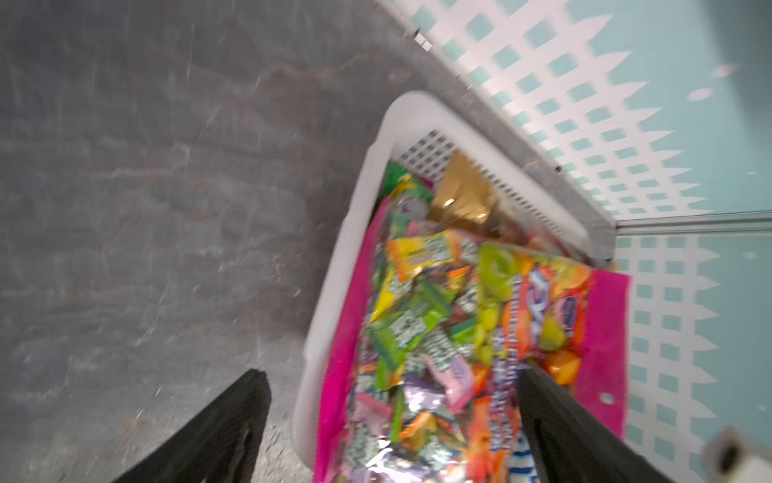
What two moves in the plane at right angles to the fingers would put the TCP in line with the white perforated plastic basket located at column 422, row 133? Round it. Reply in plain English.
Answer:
Shift it 1 inch right and 2 inches up.
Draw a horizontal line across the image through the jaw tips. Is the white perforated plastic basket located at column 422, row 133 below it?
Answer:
No.
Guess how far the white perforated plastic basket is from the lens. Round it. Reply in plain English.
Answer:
9 inches.
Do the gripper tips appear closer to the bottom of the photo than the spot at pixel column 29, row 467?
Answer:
No.
